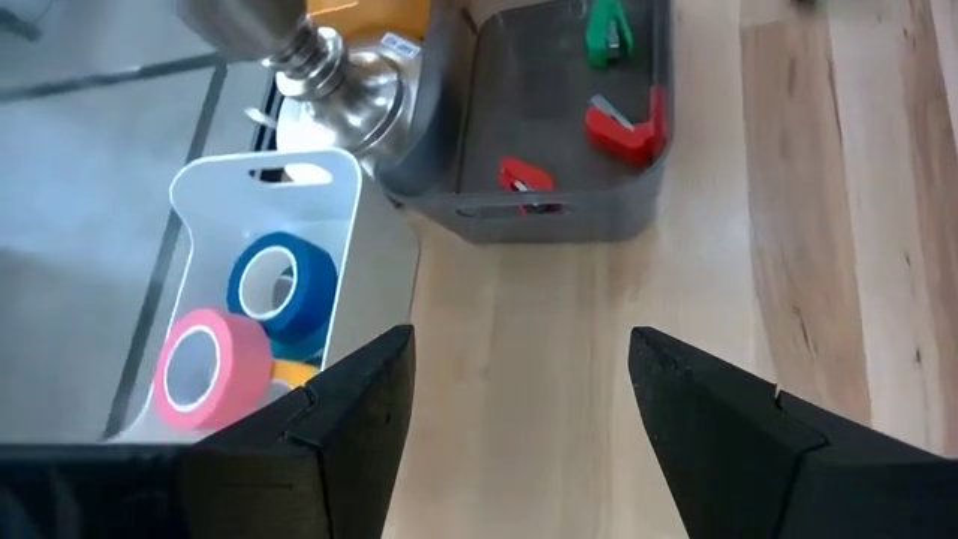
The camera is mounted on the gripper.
Determine whether the tape at pixel (214, 369) is wider than 10 centimetres. no
If you stretched a string from the white tray at pixel (234, 208) straight to the tape at pixel (214, 369), how long would it be? Roughly is fine. Spell it out. eleven centimetres
